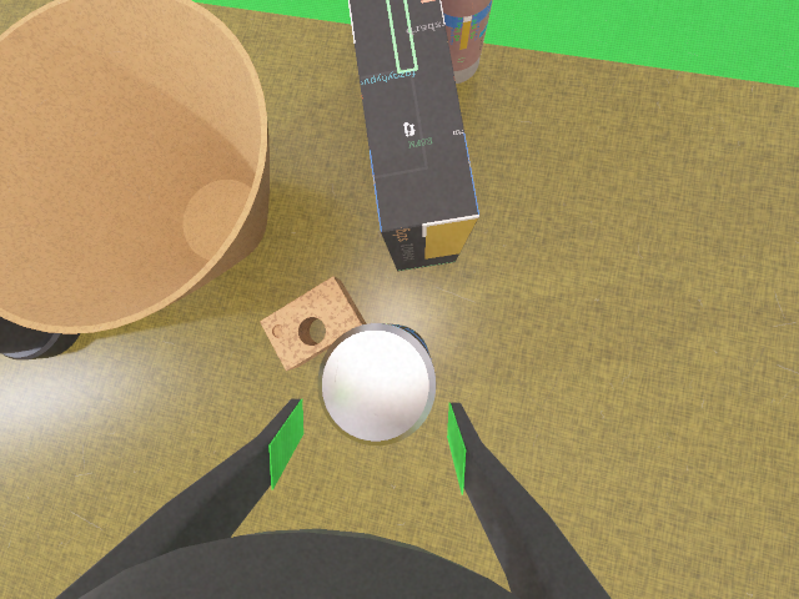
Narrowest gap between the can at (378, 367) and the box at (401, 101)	5.3 centimetres
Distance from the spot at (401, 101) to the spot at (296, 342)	20.2 centimetres
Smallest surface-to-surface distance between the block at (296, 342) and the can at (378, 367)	1.0 centimetres
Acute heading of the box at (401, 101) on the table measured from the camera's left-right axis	82 degrees
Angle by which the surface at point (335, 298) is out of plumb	90 degrees
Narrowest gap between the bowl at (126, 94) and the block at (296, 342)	5.1 centimetres
